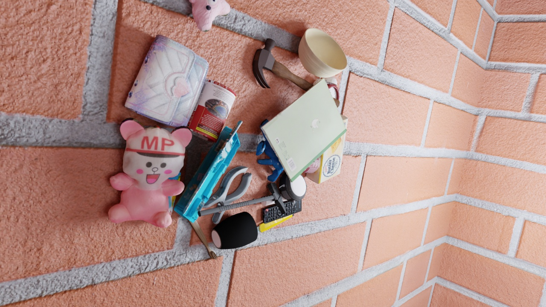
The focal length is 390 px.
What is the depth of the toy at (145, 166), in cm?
78.0
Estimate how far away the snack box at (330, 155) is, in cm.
122.1
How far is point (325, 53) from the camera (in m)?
1.057
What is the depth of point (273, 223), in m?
1.169
